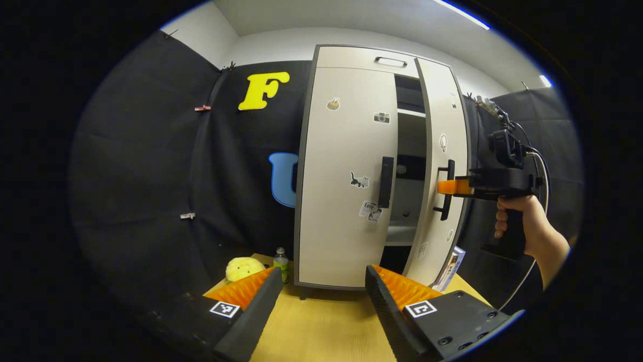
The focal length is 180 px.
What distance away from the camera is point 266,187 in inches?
35.16

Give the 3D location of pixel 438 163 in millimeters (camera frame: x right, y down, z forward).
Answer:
(266, -49, 329)

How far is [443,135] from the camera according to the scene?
33.5cm

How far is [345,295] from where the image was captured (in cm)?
56.8

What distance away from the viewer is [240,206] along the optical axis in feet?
2.98

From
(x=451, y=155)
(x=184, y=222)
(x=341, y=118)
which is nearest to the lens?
(x=451, y=155)

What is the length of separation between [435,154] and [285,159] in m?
0.70

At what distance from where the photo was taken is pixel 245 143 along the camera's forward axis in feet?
2.89

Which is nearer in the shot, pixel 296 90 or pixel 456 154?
pixel 456 154

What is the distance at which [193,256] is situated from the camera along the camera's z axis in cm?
78.2

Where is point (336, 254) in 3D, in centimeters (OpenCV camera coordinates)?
(4.5, 25.6, 48.7)

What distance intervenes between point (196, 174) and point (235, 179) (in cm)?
27.1

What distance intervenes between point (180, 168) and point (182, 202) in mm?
227

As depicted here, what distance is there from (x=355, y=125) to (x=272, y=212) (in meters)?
0.68

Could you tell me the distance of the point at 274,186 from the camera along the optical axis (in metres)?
0.89

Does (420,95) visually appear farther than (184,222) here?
No

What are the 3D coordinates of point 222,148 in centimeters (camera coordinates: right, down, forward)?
(-56.7, -21.5, 86.4)

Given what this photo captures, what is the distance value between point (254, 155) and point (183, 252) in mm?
816

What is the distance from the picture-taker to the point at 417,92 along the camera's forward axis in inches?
20.87

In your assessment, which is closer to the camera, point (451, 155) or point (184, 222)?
point (451, 155)

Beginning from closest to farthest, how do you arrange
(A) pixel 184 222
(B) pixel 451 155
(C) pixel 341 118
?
(B) pixel 451 155, (C) pixel 341 118, (A) pixel 184 222

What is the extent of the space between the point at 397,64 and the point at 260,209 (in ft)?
3.27

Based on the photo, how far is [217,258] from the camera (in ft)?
3.00
